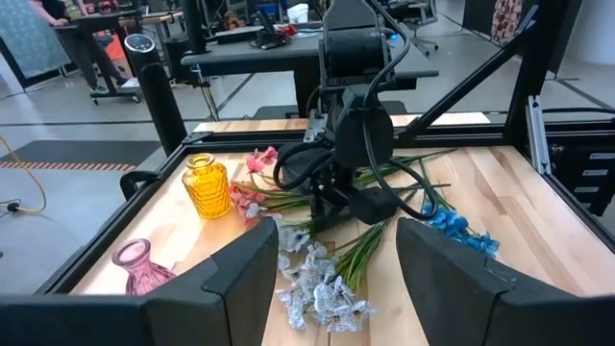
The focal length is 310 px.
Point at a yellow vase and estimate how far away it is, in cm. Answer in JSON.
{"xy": [204, 179], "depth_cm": 49.8}
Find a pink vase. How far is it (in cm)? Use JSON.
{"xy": [148, 274], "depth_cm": 33.6}
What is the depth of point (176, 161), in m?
0.689
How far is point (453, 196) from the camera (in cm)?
52.5
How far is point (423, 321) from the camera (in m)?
0.087
